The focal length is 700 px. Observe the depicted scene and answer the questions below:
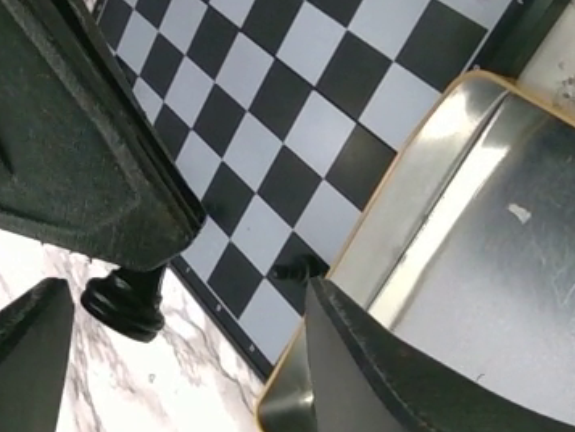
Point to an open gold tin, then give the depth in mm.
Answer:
(562,265), 287 mm

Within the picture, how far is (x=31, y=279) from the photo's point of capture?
1.814 feet

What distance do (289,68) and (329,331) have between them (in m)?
0.257

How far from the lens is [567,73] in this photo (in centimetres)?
28.8

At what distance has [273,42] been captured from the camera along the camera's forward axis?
1.198ft

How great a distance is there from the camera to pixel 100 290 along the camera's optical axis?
13.3cm

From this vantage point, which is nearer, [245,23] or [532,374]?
[532,374]

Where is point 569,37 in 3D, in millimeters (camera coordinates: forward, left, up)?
(288, -111, 71)

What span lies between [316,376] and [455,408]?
5.2 cm

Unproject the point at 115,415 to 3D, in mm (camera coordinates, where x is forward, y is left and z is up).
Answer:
(481, 122, -139)

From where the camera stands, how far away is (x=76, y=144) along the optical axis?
12.4 centimetres

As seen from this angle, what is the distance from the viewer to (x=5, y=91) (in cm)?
12.4

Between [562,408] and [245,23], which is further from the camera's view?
[245,23]

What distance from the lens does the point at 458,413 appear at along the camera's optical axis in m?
0.081

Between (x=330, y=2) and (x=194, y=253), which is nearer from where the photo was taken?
(x=330, y=2)

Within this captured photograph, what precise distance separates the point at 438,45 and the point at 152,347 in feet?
0.875

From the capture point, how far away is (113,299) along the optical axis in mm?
134

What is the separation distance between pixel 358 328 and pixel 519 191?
0.204m
